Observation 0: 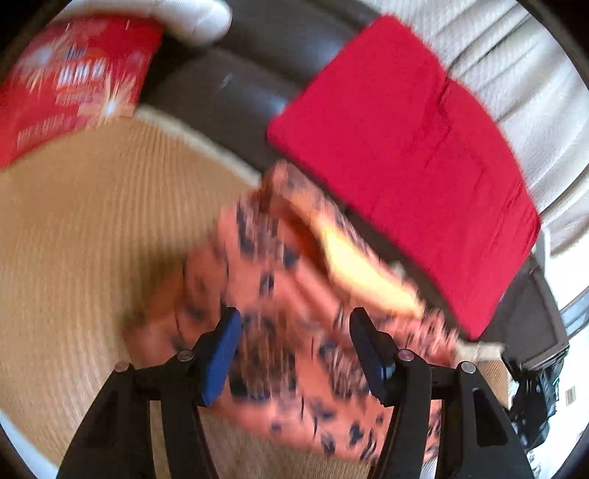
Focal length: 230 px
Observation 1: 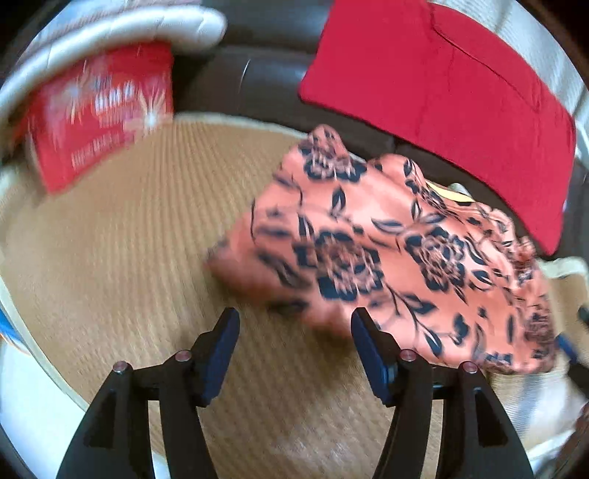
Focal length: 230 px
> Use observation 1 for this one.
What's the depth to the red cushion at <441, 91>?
About 29.8 cm
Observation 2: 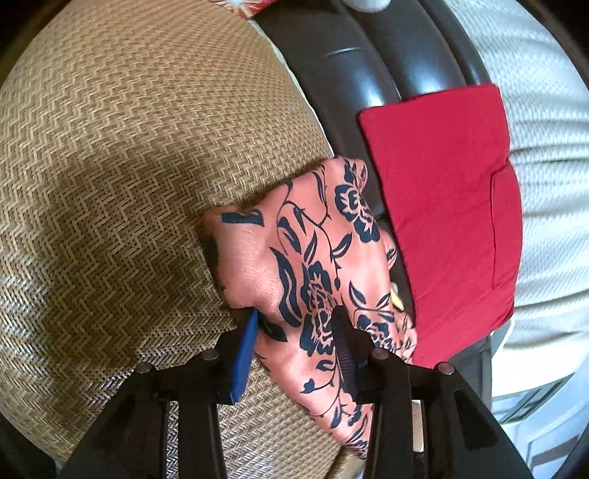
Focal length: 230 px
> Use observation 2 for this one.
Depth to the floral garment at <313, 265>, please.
About 15.8 cm
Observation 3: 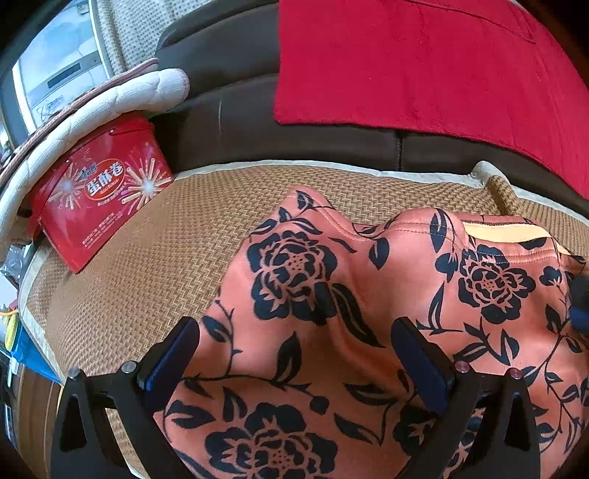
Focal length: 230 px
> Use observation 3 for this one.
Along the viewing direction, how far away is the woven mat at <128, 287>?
About 22.8 cm
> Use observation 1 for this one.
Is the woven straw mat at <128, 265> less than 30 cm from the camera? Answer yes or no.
Yes
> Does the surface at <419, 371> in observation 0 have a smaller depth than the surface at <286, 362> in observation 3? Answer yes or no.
Yes
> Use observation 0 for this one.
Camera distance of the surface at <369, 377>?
About 8.3 cm
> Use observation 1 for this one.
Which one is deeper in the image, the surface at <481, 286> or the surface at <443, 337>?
The surface at <481, 286>
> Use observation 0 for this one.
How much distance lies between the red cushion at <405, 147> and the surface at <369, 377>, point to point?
About 43.3 cm
